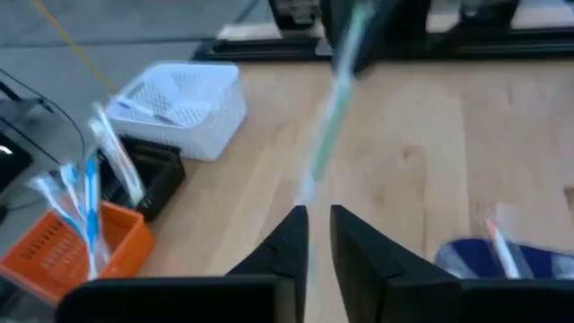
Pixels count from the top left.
Question: Is the orange bin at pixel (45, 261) less than 100 cm away from the gripper tips or not?
Answer: yes

